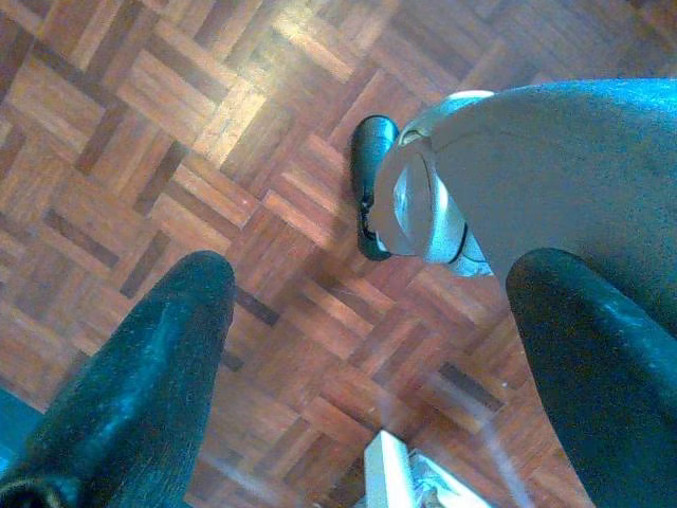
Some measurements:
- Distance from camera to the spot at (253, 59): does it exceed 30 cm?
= Yep.
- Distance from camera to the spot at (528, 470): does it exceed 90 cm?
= Nope.
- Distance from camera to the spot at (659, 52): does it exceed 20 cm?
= Yep.
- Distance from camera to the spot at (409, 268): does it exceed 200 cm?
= Nope.
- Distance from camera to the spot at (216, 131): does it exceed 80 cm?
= Nope.
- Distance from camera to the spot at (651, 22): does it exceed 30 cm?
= Yep.
